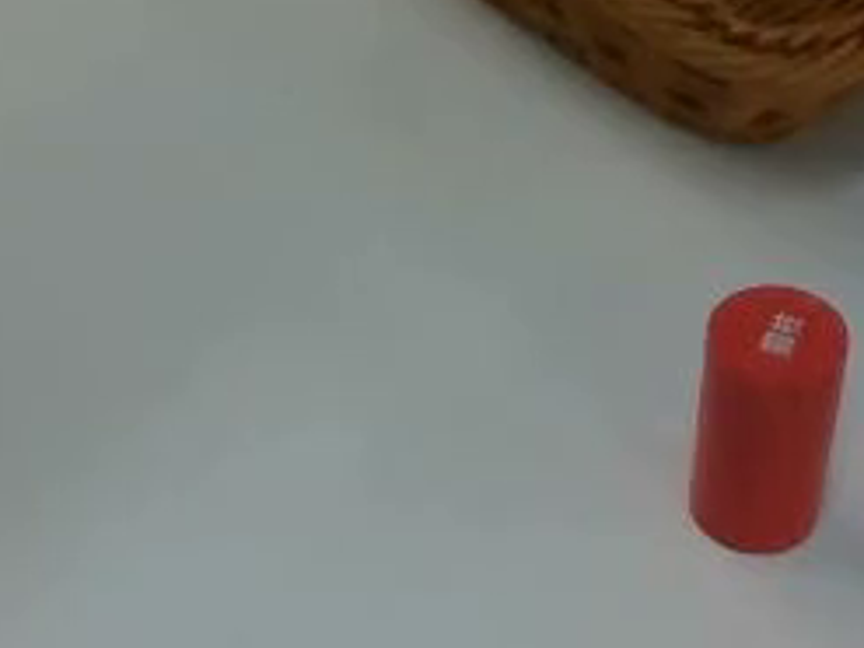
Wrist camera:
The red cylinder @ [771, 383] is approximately 27 mm in width.
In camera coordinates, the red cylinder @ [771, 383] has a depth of 435 mm.
